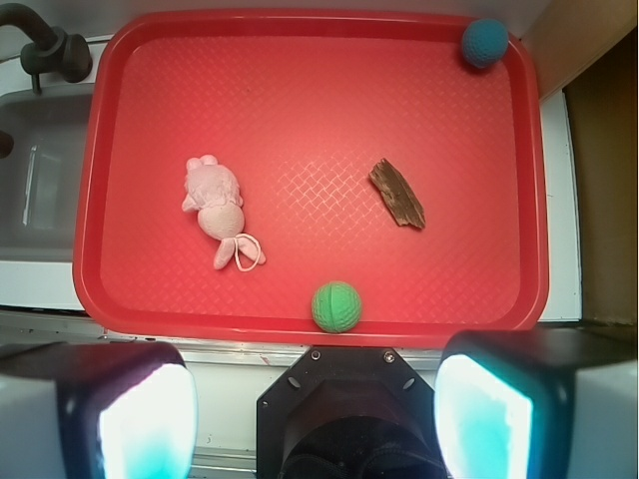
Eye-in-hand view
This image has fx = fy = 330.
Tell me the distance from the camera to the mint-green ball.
About 28 cm from the camera.
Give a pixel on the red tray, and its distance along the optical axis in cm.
(300,110), 33 cm
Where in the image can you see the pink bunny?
(216,205)
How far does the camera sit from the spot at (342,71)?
Close to 33 cm.
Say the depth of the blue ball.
Roughly 30 cm.
